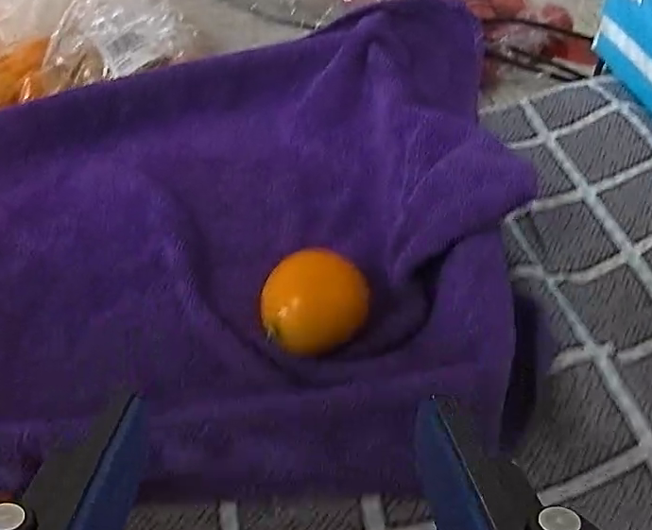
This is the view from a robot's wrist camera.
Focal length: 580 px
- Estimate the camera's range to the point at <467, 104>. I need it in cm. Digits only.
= 27.4
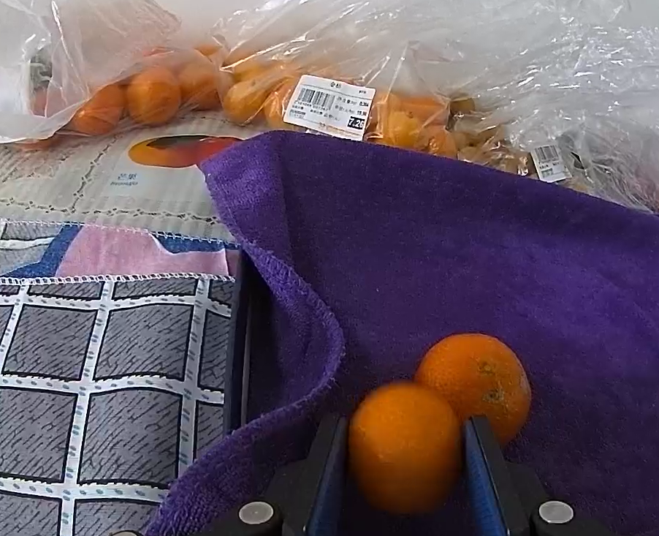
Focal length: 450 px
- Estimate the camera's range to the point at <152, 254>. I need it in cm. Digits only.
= 19.5
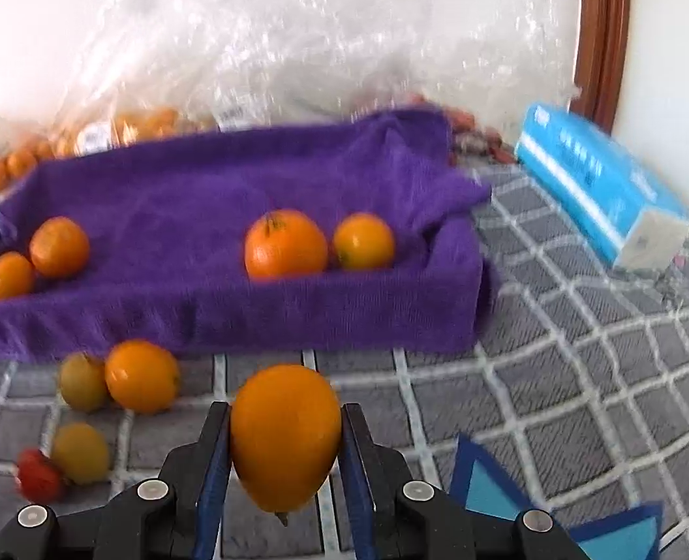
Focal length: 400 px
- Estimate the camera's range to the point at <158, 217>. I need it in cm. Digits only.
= 27.1
